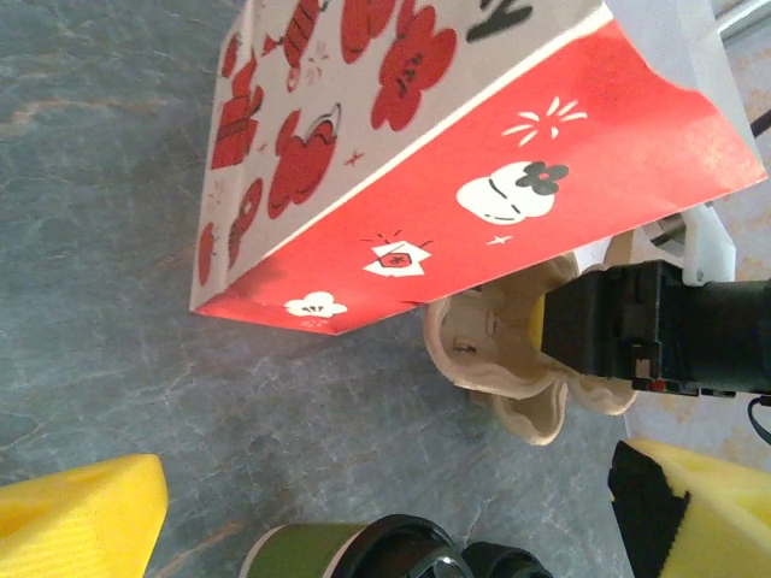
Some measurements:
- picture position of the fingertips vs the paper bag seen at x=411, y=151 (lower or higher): lower
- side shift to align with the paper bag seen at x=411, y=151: right: 0.7 centimetres
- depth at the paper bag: 14.9 centimetres
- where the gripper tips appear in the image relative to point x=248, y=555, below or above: above
